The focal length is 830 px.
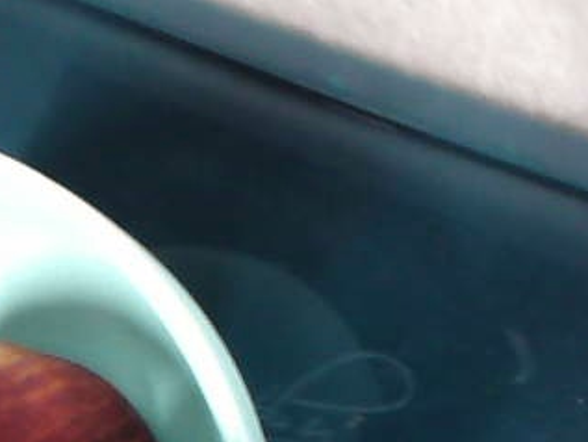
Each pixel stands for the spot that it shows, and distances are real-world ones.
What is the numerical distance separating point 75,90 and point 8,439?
103 mm

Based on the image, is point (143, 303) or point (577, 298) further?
point (577, 298)

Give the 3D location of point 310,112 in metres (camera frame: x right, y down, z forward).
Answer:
(0.004, -0.024, 0.186)

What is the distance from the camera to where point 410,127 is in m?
0.181

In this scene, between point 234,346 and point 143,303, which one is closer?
point 143,303

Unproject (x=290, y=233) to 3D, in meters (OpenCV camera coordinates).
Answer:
(-0.001, 0.003, 0.182)

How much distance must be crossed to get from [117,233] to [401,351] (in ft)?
0.290

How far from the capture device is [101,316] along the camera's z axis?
0.480ft

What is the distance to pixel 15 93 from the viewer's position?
198mm

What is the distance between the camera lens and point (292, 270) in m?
0.181

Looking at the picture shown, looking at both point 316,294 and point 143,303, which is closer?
point 143,303

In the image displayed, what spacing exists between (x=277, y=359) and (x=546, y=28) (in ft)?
0.295

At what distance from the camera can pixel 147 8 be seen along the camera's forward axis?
7.62 inches

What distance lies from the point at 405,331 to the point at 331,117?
49 mm

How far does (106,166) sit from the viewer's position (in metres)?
0.192

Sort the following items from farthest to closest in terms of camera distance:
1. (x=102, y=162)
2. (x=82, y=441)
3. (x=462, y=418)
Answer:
(x=102, y=162) → (x=462, y=418) → (x=82, y=441)

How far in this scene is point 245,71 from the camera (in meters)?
0.189

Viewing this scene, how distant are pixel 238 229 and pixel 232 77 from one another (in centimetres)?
3.4

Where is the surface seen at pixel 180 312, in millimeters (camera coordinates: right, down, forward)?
(-14, 11, 101)

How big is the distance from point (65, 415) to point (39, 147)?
90mm

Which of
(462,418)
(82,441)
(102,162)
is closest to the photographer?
(82,441)

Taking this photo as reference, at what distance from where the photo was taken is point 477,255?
17.5cm

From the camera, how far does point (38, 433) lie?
11.6cm
